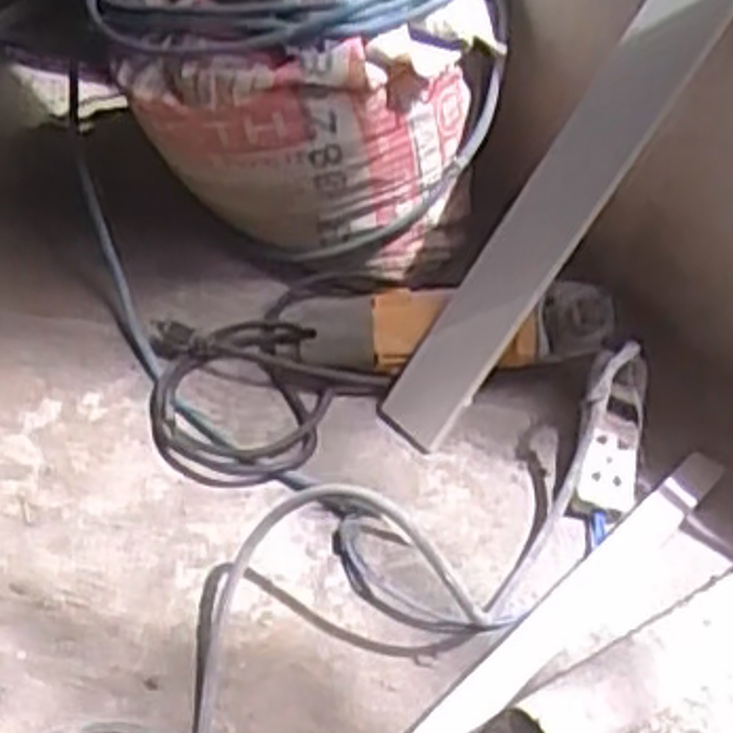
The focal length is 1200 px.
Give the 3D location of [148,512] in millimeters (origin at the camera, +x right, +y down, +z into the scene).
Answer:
(-157, 105, 856)

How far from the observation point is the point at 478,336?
89.2 cm

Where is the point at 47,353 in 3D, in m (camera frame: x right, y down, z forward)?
(-0.255, -0.010, 0.956)

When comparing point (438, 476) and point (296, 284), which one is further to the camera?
point (296, 284)

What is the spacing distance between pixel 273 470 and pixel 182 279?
21.8 centimetres

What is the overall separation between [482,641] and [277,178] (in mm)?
383

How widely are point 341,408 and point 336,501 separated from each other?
12.3 centimetres

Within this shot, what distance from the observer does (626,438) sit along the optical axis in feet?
2.93

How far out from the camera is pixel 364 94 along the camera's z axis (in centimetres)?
89.1

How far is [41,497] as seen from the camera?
853 millimetres

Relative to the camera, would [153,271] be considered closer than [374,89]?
No

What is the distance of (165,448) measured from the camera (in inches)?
35.37

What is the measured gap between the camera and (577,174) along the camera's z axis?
84.5 cm

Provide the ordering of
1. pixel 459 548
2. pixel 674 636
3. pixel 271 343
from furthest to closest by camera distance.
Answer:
pixel 271 343 → pixel 459 548 → pixel 674 636

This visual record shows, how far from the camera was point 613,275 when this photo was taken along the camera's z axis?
1041 mm

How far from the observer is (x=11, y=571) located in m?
0.81

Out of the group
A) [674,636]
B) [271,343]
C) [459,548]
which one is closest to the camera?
[674,636]

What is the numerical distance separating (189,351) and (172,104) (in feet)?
0.61

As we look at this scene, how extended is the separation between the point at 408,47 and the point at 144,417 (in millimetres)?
334

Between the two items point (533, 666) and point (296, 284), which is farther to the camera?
point (296, 284)

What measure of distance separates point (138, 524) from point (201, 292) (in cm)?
24.8

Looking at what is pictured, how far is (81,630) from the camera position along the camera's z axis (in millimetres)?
778

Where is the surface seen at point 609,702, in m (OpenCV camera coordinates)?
(0.142, 0.196, 0.697)
